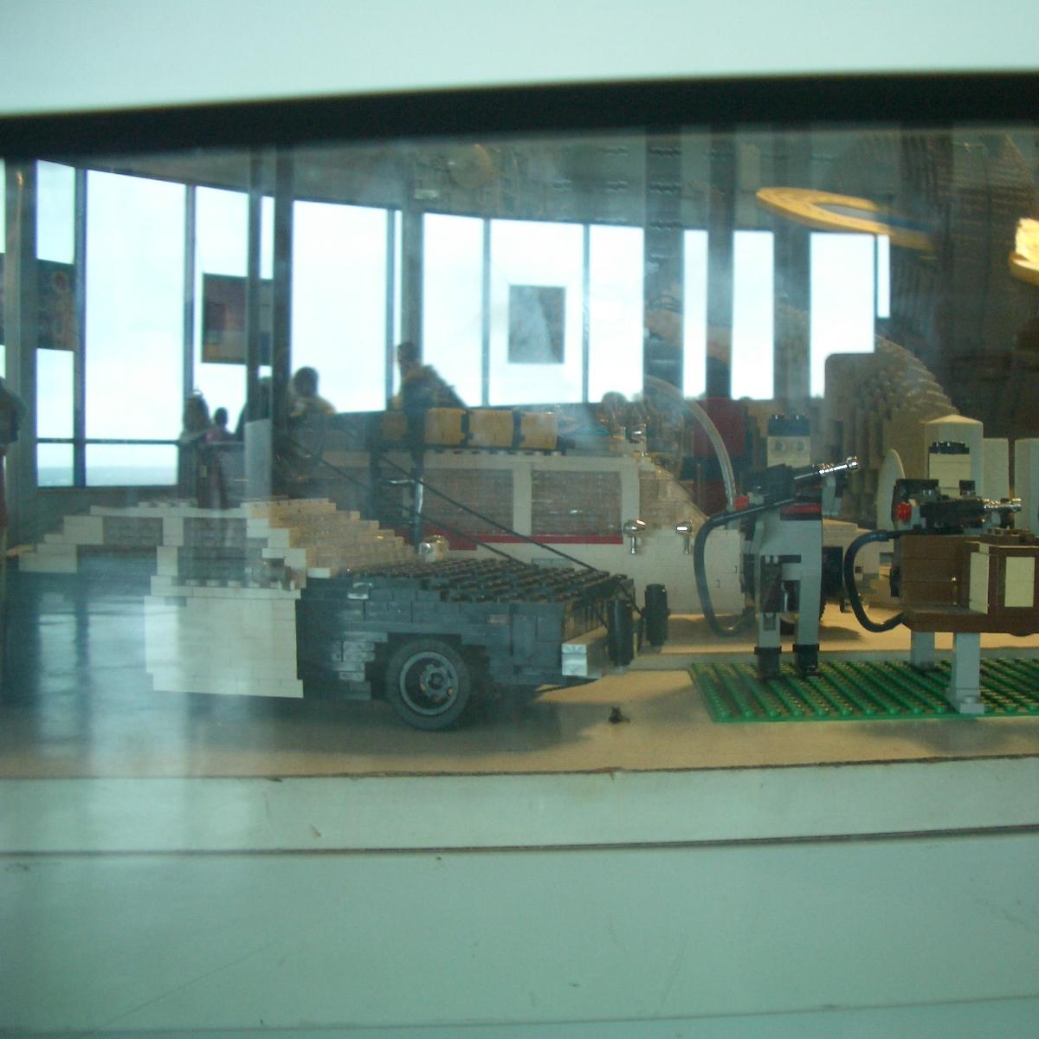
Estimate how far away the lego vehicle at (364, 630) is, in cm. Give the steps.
Edge pixels: (19, 557), (634, 650)
True size ≈ 21.8 cm
Size in the image = √((634 − 19)² + (650 − 557)²) = 622 px
Focal length ≈ 1400 px
Distance from the camera = focal length × true size ÷ size in the image = 1400 × 21.8 ÷ 622 = 49.1 cm
